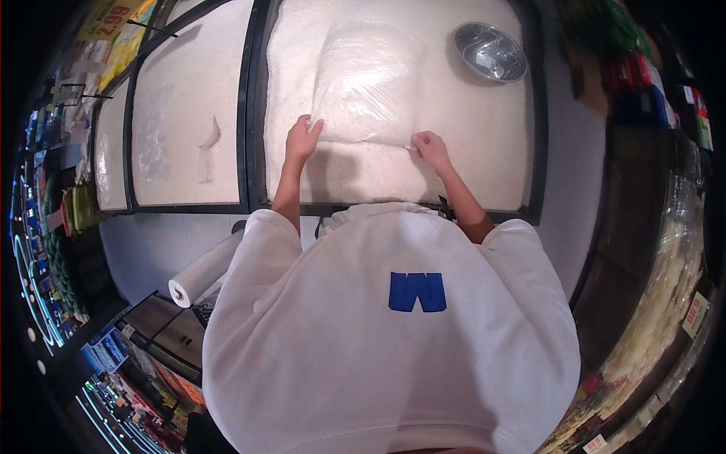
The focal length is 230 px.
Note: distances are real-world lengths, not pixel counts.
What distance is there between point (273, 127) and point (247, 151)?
0.091m

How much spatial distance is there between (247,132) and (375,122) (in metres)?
0.324

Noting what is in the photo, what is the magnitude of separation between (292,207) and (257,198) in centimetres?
21.4

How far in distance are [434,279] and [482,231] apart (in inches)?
8.82

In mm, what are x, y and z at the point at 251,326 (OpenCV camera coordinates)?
(-97, 80, 163)

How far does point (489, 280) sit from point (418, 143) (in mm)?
374

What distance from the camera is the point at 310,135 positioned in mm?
447

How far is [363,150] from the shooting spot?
53.8 centimetres

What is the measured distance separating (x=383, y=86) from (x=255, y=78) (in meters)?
0.334

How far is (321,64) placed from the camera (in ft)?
1.424

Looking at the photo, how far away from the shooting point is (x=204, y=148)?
550mm

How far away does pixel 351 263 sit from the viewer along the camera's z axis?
0.776ft

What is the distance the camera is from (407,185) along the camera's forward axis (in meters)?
0.596

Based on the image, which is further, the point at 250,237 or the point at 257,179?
the point at 257,179

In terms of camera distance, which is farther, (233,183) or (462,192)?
(233,183)

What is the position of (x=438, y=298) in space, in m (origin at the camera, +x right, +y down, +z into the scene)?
(0.064, 0.063, 0.201)

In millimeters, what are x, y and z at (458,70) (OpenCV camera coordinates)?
(239, -422, 478)

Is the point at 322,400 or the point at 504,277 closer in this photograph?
the point at 322,400

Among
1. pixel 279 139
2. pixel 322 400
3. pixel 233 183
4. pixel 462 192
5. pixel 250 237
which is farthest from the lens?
pixel 233 183

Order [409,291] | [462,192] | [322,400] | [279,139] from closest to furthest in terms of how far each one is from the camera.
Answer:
[322,400] < [409,291] < [462,192] < [279,139]

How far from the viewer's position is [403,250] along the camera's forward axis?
0.270 metres

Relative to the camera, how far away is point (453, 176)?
1.452 ft

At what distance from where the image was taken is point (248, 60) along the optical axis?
43.6 cm
